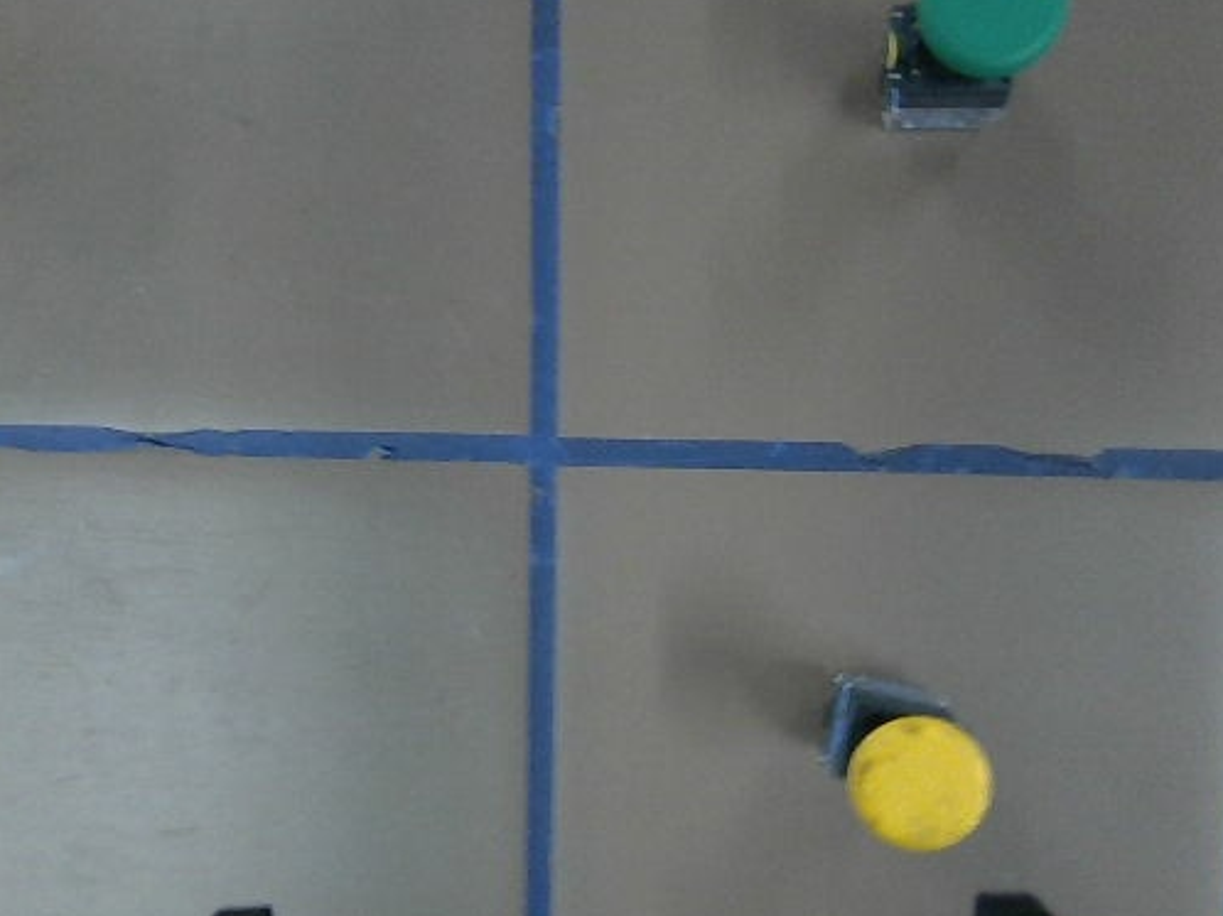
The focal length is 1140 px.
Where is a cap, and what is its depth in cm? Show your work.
Position in the image: (917, 784)
Opposite edges: (848, 783), (990, 783)
Apparent size = 990 - 848 = 142 px
Physical size ≈ 3.9 cm
Distance = focal length · physical size / apparent size = 1140 · 3.9 / 142 = 31.3 cm
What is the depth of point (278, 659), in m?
0.424
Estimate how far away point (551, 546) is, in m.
0.406
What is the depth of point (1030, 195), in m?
0.375
